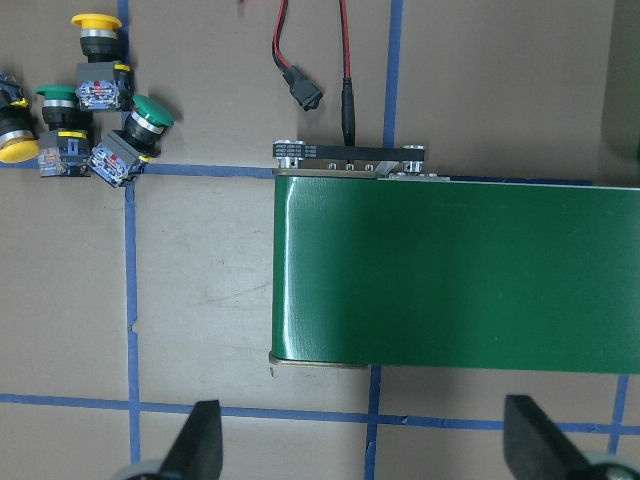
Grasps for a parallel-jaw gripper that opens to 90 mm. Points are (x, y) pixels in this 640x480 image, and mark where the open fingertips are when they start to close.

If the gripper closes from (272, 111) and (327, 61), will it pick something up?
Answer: Yes

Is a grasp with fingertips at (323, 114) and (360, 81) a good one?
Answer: No

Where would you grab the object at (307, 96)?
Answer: [[283, 104], [320, 72]]

